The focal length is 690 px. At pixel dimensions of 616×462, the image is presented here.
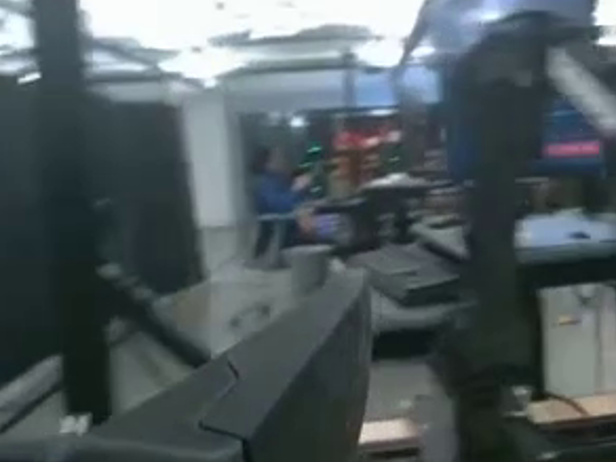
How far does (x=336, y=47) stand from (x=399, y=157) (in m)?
0.848

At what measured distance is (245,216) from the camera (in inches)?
192.48

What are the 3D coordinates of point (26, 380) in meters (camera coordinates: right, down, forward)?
(-1.412, 0.759, 3.959)

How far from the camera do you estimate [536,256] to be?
42.09 inches

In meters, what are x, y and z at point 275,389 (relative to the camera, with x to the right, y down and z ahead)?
(-0.003, 0.015, 0.070)

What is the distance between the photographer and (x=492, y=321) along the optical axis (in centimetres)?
62.1

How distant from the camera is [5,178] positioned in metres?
3.899

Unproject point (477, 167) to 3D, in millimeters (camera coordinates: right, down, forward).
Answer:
(145, -54, 569)

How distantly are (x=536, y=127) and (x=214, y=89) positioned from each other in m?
4.404

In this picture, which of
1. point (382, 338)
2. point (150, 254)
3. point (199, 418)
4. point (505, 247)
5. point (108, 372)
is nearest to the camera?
point (199, 418)

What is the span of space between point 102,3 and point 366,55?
167.8cm

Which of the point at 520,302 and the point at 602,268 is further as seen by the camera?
the point at 602,268

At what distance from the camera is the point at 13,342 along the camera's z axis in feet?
12.848

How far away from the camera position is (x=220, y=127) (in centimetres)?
482.3

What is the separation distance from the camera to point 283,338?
3.27 inches

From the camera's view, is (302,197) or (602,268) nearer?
(602,268)

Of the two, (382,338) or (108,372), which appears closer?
(108,372)

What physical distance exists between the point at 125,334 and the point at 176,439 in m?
0.639

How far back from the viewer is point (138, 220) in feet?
16.288

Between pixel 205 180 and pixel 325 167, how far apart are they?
83.7 centimetres

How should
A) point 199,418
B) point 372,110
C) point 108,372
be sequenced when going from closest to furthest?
1. point 199,418
2. point 108,372
3. point 372,110

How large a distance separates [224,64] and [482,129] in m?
4.340

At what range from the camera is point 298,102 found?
4.685 m
